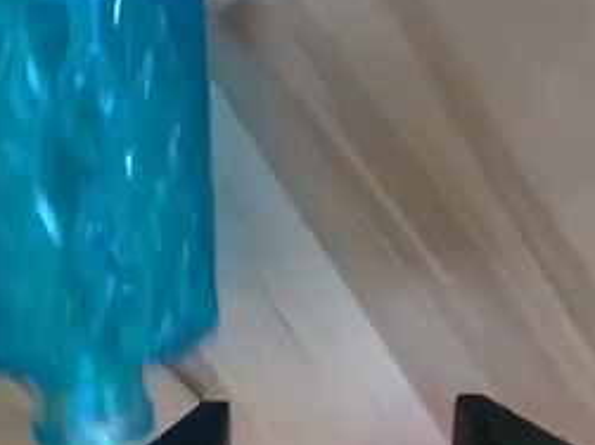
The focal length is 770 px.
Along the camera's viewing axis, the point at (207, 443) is 85 mm out.
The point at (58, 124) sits 141 mm from the camera.
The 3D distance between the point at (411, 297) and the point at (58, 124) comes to 102 mm.
